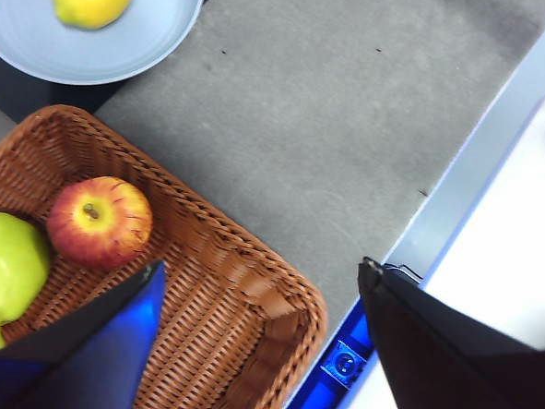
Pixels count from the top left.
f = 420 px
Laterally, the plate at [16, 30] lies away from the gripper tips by 258 millimetres to the left.
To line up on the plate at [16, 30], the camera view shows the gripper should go up.
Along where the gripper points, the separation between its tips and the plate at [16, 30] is 353 millimetres.
